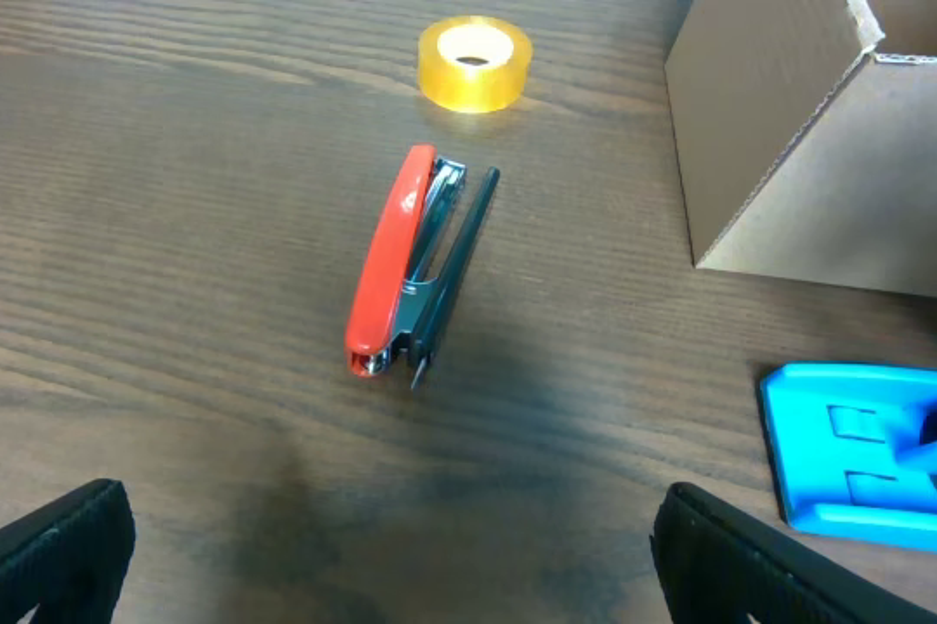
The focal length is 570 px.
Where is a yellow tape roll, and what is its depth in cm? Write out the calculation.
Position in the image: (476, 49)
Edge pixels: (419, 64), (528, 64)
Size in pixels = 528 − 419 = 109 px
Physical size ≈ 5.2 cm
Depth = focal length × physical size / size in pixels = 570 × 5.2 / 109 = 27.2 cm
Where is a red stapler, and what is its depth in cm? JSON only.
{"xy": [403, 305], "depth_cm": 19.7}
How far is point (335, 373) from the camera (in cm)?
20.4
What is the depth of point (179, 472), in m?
0.185
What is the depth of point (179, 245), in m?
0.233
